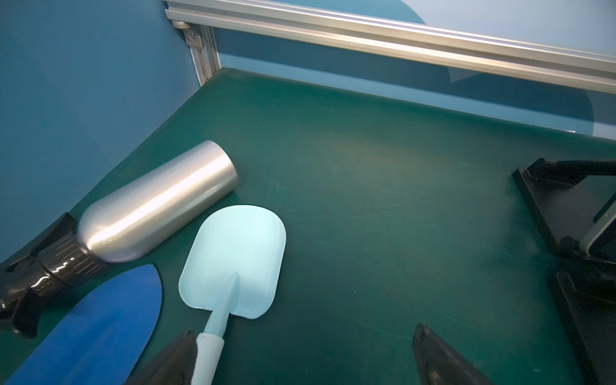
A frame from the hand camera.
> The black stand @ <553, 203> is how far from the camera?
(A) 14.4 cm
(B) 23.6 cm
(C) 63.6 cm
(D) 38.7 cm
B
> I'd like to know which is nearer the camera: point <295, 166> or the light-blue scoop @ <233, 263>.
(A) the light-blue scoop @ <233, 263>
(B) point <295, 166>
A
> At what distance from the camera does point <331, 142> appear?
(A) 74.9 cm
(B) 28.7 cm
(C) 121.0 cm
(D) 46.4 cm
B
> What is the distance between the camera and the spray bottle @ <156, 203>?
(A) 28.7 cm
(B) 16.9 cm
B
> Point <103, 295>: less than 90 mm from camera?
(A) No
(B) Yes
A
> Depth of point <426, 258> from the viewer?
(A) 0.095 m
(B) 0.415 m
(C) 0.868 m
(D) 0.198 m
D
